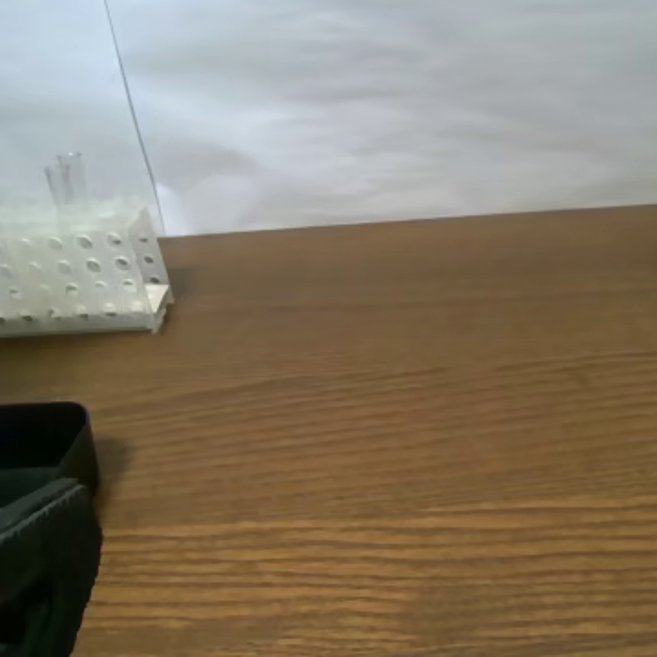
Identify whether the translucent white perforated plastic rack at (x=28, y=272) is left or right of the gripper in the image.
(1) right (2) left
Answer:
(2)
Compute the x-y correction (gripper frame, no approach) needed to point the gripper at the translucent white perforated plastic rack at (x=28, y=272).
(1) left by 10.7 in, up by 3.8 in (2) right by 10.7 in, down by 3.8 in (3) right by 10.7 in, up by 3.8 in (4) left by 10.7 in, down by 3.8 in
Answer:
(4)
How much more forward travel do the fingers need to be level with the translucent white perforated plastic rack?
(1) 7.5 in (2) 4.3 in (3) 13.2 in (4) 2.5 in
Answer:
(3)
